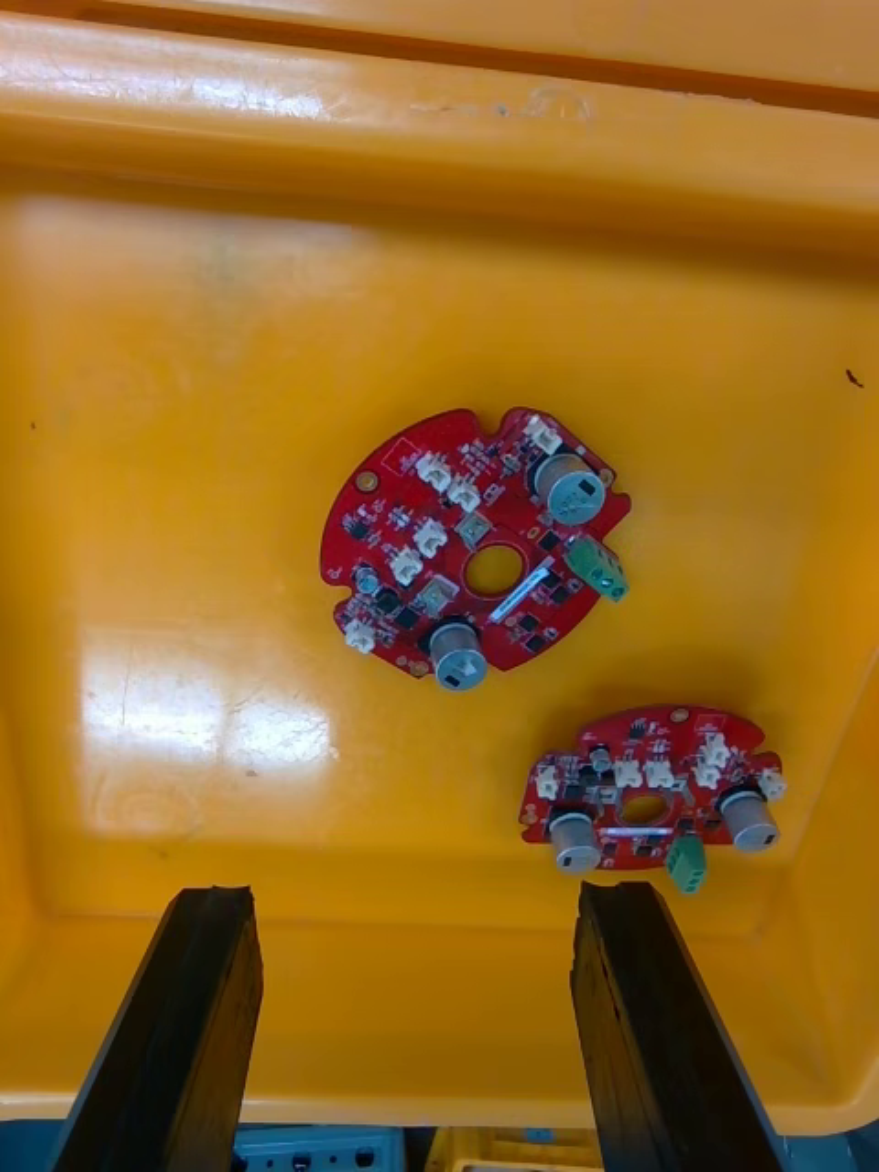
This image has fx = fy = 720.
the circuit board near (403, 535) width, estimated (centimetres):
8.3
